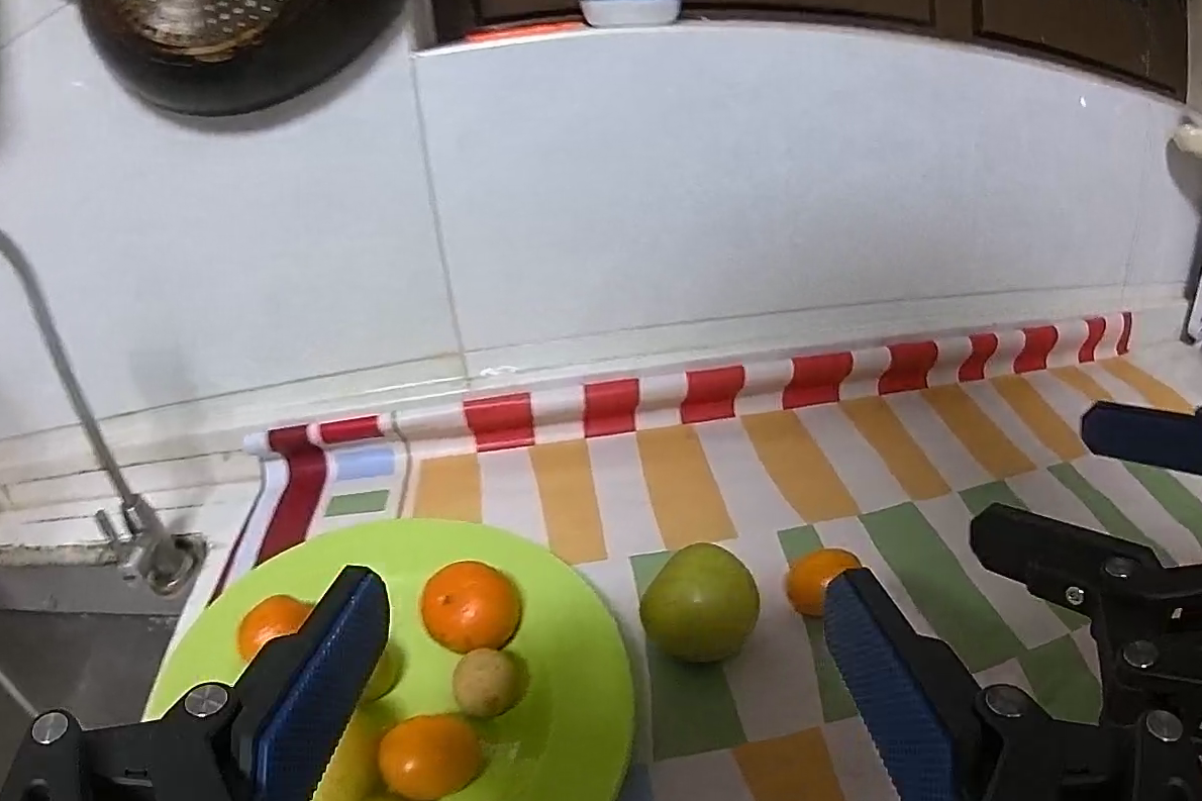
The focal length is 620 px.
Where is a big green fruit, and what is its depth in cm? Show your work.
Location: (700, 606)
Opposite edges: (670, 654), (734, 555)
Span in the image = √((734 - 670)² + (654 - 555)²) = 118 px
True span ≈ 4.7 cm
Depth = focal length × true span / span in the image = 620 × 4.7 / 118 = 24.7 cm
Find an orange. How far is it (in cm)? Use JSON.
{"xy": [470, 602], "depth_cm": 24.2}
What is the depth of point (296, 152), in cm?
30.2
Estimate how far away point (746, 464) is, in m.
0.362
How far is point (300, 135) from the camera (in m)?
0.297
